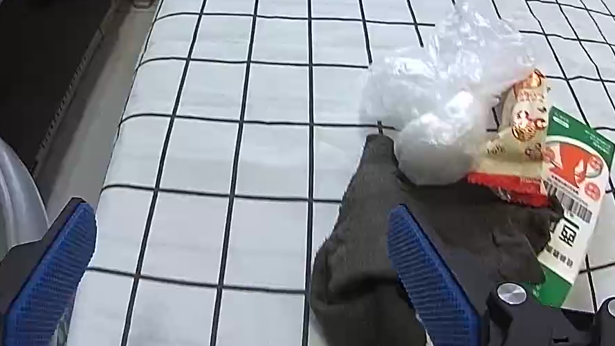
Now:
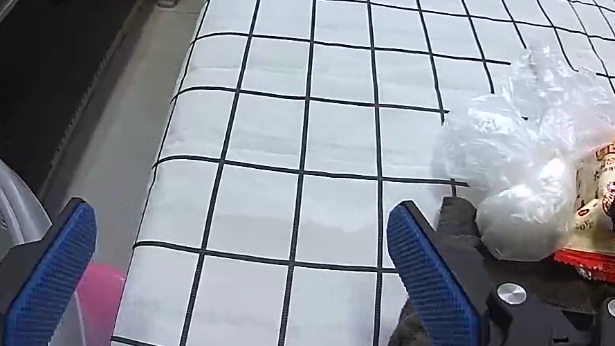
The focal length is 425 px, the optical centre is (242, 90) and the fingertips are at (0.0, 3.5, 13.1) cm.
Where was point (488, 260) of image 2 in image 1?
[407, 187]
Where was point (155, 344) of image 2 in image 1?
[116, 269]
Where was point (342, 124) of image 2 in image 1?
[280, 81]
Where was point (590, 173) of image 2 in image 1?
[507, 108]
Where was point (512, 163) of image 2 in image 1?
[422, 97]
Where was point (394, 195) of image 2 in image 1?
[326, 138]
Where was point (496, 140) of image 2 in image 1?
[407, 80]
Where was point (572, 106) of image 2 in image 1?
[486, 50]
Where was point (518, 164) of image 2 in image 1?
[427, 97]
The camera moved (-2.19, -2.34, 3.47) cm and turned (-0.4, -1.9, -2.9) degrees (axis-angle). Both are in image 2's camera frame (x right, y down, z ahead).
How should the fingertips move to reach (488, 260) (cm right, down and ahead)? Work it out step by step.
In image 1: (407, 187)
Lens distortion: too large to triangulate
Depth ≈ 14.2 cm
Right of the camera ≈ 10.0 cm
Down from the camera ≈ 6.9 cm
Offset = (right, down, depth) − fingertips = (10.0, 6.9, 14.2) − (0.0, 3.5, 13.1) = (10.0, 3.4, 1.1) cm
If I closed now, would that point be between the fingertips? no
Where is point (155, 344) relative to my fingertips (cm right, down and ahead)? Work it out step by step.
In image 1: (116, 269)
Lens distortion: too large to triangulate
Depth ≈ 14.8 cm
Right of the camera ≈ -3.5 cm
Down from the camera ≈ 10.3 cm
Offset = (right, down, depth) − fingertips = (-3.5, 10.3, 14.8) − (0.0, 3.5, 13.1) = (-3.5, 6.8, 1.7) cm
If I closed now, would that point be between the fingertips? no
